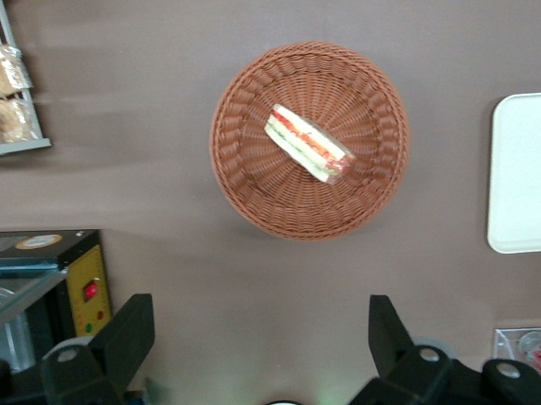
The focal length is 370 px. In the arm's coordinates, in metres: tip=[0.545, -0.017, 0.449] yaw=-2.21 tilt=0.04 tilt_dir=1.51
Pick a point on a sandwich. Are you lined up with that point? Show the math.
Sandwich: at (308, 145)
Where the gripper would land: (290, 165)
Gap right in the image ≈ 0.027 m
Gap up in the image ≈ 0.040 m
Image right, in the arm's axes = (cos(yaw), sin(yaw)) = (cos(-2.21), sin(-2.21)) = (-0.597, -0.803)
Image up, in the arm's axes = (-sin(yaw), cos(yaw)) = (0.803, -0.597)
Move = gap right × image right + gap up × image up = 0.027 × (-0.597, -0.803) + 0.040 × (0.803, -0.597) = (0.016, -0.046) m
Target = tip + move = (0.545, -0.017) + (0.016, -0.046) = (0.561, -0.063) m
Distance to move = √(0.016² + (-0.046)²) = 0.049 m
Lined up (within 0.02 m)? 0.049 ≥ 0.02, so no
